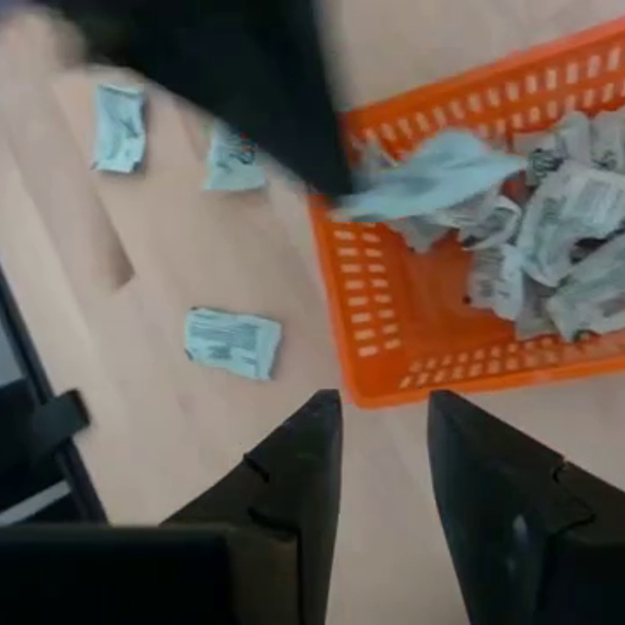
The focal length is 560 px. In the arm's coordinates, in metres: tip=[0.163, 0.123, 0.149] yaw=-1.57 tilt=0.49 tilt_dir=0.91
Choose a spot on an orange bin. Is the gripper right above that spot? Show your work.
Orange bin: at (422, 344)
Where the gripper would land: (486, 335)
Error right in the picture ≈ -0.028 m
Error up in the picture ≈ -0.005 m
Picture right, in the arm's axes = (cos(yaw), sin(yaw)) = (cos(-1.57), sin(-1.57)) = (0.001, -1.000)
Picture up, in the arm's axes = (-sin(yaw), cos(yaw)) = (1.000, 0.001)
Move = error right × picture right + error up × picture up = -0.028 × (0.001, -1.000) + (-0.005) × (1.000, 0.001) = (-0.005, 0.028) m
New position = tip + move = (0.163, 0.123) + (-0.005, 0.028) = (0.158, 0.151) m
Length of the move = √((-0.005)² + 0.028²) = 0.028 m
Lined up (within 0.02 m)? 0.028 ≥ 0.02, so no
